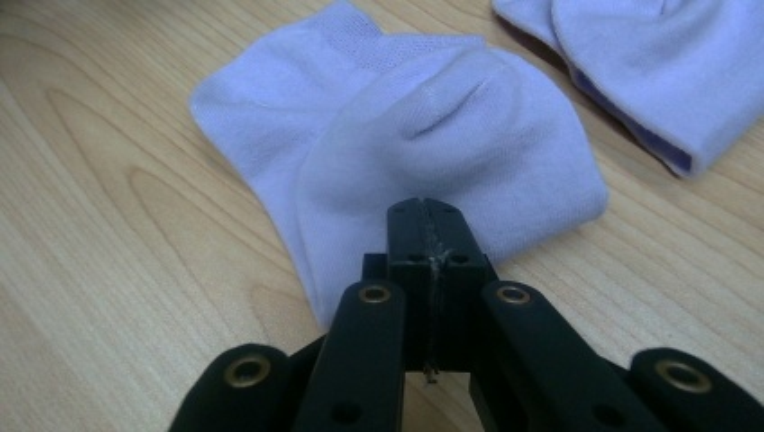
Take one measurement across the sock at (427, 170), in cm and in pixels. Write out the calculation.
Physical span ≈ 7.1 cm
Opposite edges: (298, 216), (574, 118)
Span in pixels = √((574 - 298)² + (216 - 118)²) = 293 px
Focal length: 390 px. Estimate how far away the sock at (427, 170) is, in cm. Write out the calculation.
Depth = focal length · physical span / span in pixels = 390 · 7.1 / 293 = 9.5 cm
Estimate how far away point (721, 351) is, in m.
0.104
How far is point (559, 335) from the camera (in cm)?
6.1
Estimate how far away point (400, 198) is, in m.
0.098
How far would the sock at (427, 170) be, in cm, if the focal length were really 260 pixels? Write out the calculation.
Depth = focal length · physical span / span in pixels = 260 · 7.1 / 293 = 6.3 cm
